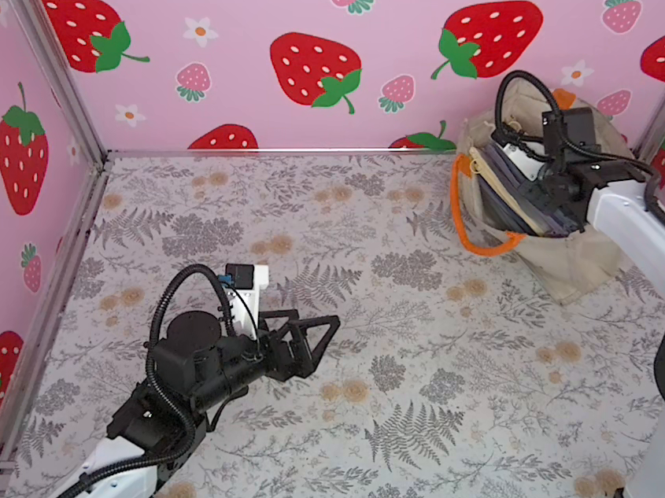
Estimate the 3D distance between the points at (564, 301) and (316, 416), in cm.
47.5
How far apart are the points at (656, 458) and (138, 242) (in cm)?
89.2
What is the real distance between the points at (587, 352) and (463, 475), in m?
0.300
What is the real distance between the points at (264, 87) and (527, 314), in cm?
65.9
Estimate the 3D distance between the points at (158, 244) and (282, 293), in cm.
26.8
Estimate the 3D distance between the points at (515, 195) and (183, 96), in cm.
67.6
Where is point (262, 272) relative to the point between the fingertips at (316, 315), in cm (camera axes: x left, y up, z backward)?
6.5, 6.5, 5.9
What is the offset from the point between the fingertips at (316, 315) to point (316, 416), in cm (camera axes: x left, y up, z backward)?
0.5, -17.6, -11.4
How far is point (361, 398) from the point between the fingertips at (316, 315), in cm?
21.2
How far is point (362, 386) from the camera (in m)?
0.914
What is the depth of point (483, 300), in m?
1.014
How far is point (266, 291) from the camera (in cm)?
102.7
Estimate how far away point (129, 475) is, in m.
0.539
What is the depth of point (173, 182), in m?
1.193
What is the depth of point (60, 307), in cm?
102.4
